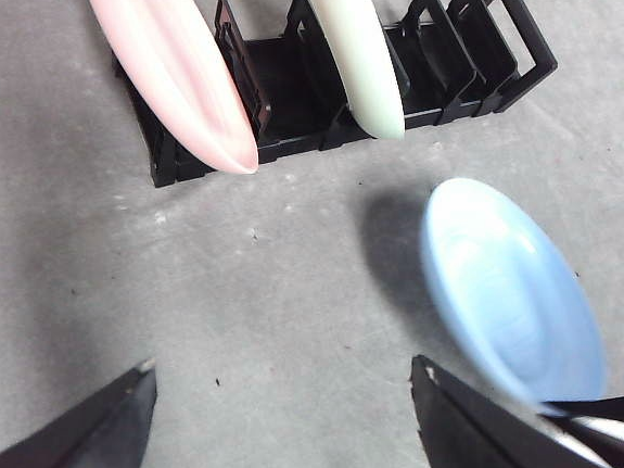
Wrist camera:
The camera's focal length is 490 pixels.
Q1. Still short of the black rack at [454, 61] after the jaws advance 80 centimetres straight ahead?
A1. nope

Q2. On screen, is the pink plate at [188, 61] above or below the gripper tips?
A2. The pink plate at [188, 61] appears above the gripper tips in the picture.

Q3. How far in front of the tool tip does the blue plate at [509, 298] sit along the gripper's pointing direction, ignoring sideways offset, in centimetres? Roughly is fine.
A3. 31 centimetres along the approach axis.

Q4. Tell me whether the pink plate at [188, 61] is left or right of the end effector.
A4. Left, as far as I can tell.

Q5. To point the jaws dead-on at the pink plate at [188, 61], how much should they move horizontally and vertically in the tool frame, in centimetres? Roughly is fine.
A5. Shift 7 centimetres left and 8 centimetres up.

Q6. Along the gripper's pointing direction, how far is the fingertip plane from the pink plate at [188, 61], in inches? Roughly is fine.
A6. Still 11 inches.

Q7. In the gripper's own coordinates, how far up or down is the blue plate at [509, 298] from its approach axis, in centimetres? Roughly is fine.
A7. Shift 13 centimetres down.

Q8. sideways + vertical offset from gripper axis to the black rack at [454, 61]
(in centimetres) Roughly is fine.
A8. It's 16 centimetres right and 8 centimetres up.

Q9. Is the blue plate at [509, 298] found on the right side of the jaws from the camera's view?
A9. yep

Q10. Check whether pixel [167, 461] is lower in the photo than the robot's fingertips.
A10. Yep.

